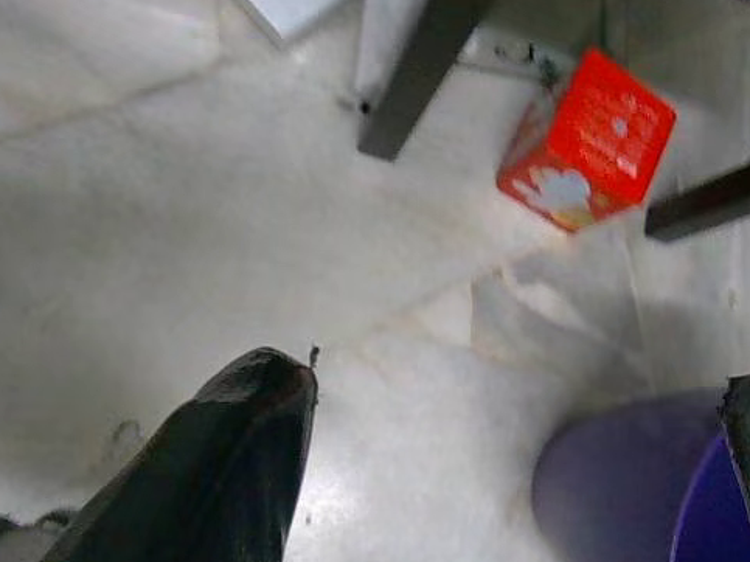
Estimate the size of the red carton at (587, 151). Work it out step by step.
Real size ~ 15.5 cm
Endpoints: (543, 218), (635, 79)
Apparent size = sqrt((635 - 543)**2 + (218 - 79)**2) = 167 px
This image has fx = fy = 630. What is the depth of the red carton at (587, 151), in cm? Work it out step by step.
Depth = focal length * real size / apparent size = 630 * 15.5 / 167 = 58.5 cm
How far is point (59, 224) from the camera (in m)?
0.536
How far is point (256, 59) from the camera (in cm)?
58.3
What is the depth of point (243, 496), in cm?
7.1
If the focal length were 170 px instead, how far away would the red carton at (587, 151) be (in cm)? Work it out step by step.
Depth = focal length * real size / apparent size = 170 * 15.5 / 167 = 15.8 cm
